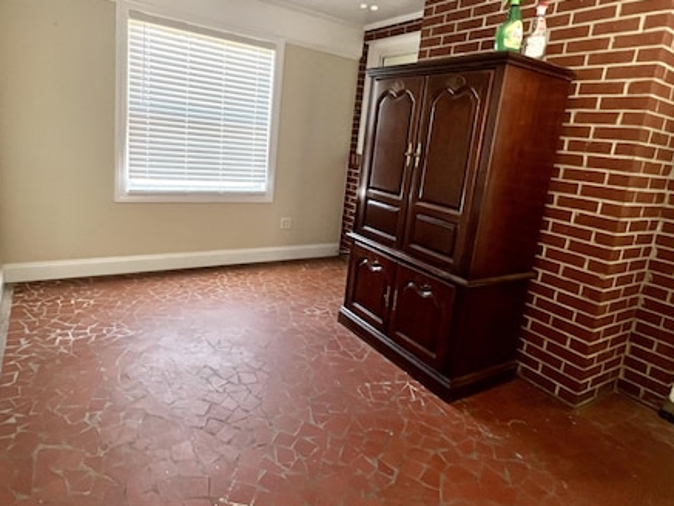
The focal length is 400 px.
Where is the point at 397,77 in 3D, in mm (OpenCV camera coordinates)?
(366, -1076, 2374)

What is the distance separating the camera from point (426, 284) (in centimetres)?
232

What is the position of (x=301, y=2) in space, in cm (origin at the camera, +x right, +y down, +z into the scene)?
(-33, -231, 350)

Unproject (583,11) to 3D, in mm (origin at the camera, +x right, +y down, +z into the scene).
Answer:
(1314, -1293, 2067)

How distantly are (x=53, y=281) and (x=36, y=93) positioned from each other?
4.75ft

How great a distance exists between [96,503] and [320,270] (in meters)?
2.89

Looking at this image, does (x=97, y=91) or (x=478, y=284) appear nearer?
(x=478, y=284)

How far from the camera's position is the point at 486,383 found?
2.38 m

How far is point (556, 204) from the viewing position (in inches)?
89.6

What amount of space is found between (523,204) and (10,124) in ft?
11.4

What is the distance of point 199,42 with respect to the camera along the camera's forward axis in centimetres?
334

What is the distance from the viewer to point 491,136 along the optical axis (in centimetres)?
193

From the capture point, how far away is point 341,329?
2.91m

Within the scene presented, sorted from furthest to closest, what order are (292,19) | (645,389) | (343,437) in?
(292,19) → (645,389) → (343,437)

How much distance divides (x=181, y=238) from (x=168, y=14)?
190cm

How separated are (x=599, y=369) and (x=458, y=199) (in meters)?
1.26

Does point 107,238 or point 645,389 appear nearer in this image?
point 645,389

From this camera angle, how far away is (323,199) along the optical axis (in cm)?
443

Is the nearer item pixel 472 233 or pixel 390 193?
pixel 472 233

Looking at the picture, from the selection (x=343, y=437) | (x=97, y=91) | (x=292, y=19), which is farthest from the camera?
(x=292, y=19)

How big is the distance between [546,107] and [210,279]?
2899 millimetres

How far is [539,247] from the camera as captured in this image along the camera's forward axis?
7.76 ft

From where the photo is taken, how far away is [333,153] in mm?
4334
